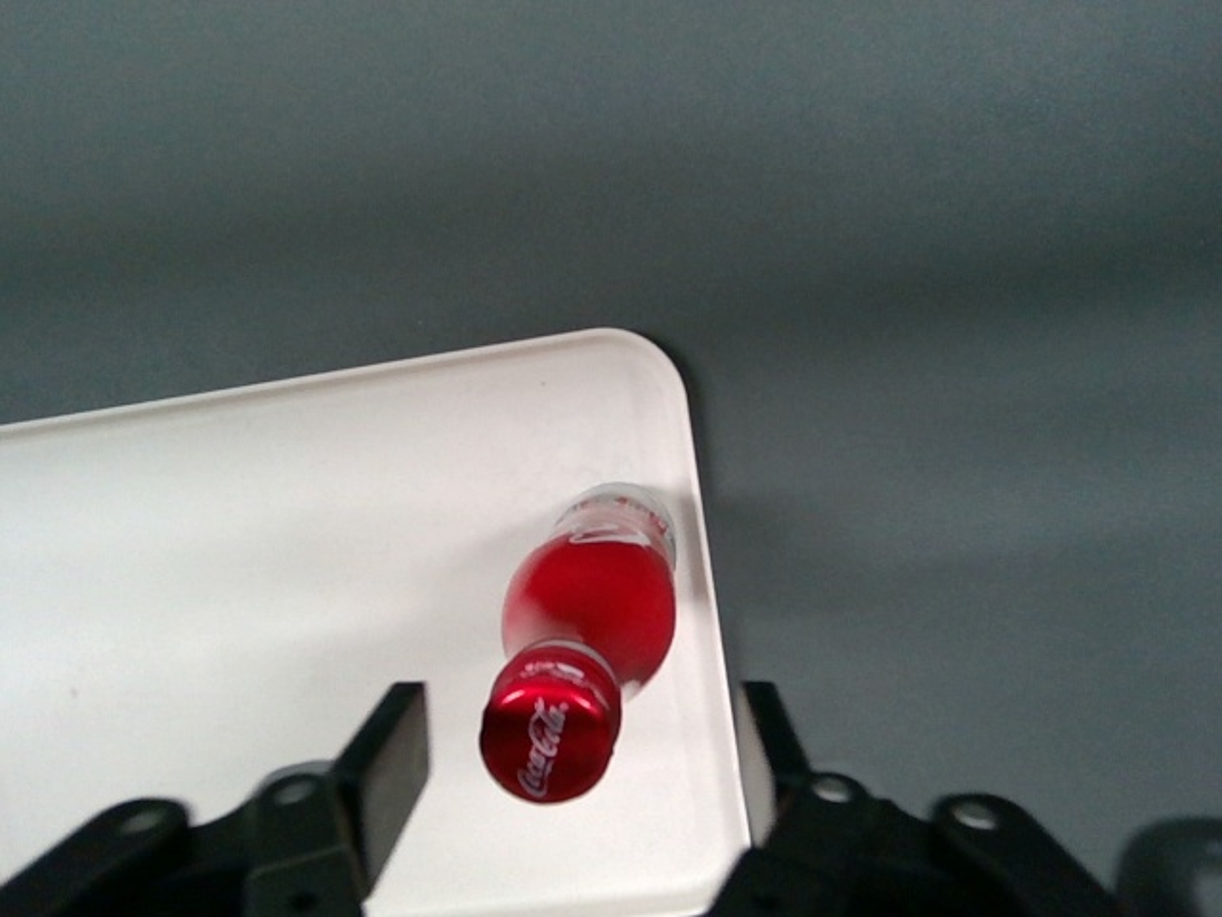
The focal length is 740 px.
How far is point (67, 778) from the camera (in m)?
0.345
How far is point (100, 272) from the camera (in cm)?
31.9
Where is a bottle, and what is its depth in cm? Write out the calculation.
Position in the image: (587, 619)
Edges: (503, 628), (663, 658)
Apparent span = √((663 − 503)² + (658 − 628)²) = 163 px
True span ≈ 4.3 cm
Distance from the camera = focal length × true span / apparent span = 740 × 4.3 / 163 = 19.5 cm
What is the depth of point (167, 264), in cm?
31.7
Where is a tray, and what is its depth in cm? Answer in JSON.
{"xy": [235, 562], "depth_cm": 32.9}
